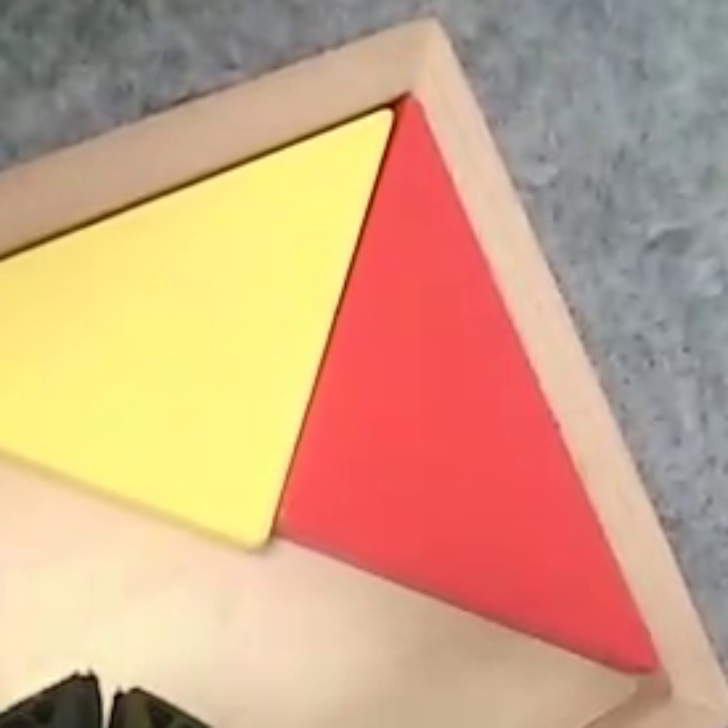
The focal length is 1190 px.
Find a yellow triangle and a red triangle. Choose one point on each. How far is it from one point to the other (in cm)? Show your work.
Yellow triangle: at (133, 356), depth ≈ 16.1 cm
Red triangle: at (435, 480), depth ≈ 17.6 cm
Gap across the image ≈ 4.7 cm
Depth gap = 17.6 - 16.1 = 1.5 cm
Total distance = √(gap across the image² + depth gap²) = √(4.7² + 1.5²) = 4.9 cm
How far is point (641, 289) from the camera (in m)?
0.20
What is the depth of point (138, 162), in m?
0.17
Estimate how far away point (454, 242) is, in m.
0.18
